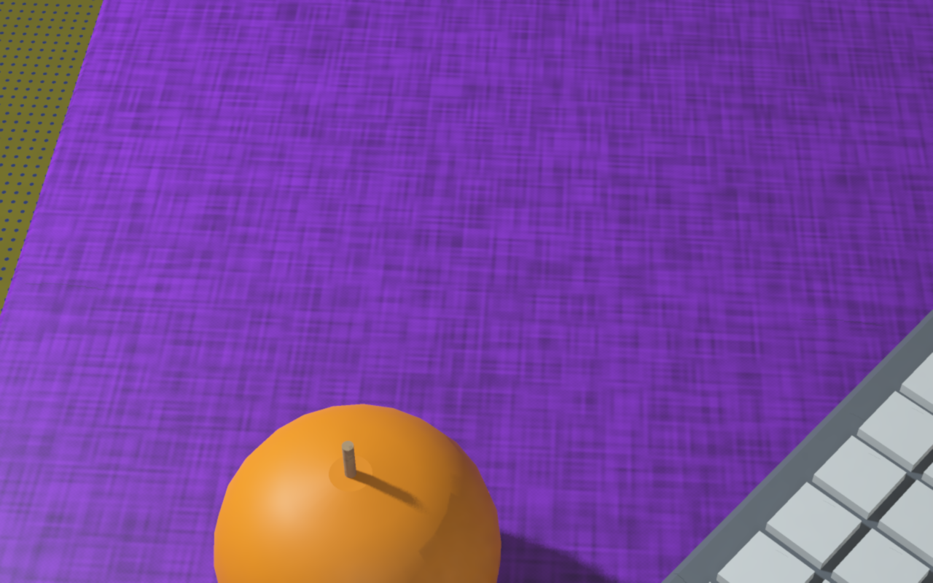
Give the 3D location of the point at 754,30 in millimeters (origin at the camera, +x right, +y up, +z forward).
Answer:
(94, 85, 522)

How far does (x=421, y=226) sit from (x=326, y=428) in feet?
0.418

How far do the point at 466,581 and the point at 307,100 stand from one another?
20.7 centimetres

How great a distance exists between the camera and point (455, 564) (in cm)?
33.8

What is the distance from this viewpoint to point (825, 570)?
1.231 ft

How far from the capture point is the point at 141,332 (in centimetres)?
44.0

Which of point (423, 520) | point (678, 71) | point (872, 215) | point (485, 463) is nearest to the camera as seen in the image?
point (423, 520)

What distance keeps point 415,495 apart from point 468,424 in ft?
0.273

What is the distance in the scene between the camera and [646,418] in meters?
0.421

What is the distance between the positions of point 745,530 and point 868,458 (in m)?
0.037

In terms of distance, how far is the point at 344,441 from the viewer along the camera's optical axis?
345 millimetres

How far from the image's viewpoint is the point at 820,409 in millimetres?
423

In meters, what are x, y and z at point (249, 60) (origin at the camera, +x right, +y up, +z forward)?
(-0.070, 0.074, 0.513)

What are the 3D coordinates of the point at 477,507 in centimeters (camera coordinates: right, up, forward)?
(0.2, -4.7, 34.7)

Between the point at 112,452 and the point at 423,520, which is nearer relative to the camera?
the point at 423,520

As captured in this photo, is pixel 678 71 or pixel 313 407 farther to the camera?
pixel 678 71

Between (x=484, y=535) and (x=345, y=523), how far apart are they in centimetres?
3.3

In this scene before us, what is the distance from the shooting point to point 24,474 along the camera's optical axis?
41.0 cm

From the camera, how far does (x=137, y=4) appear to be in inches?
20.91

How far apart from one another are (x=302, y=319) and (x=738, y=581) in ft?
0.472

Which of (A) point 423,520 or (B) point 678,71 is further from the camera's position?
(B) point 678,71

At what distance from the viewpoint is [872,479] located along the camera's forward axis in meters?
0.388

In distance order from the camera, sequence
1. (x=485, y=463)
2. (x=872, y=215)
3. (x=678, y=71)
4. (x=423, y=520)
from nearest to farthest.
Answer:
(x=423, y=520), (x=485, y=463), (x=872, y=215), (x=678, y=71)
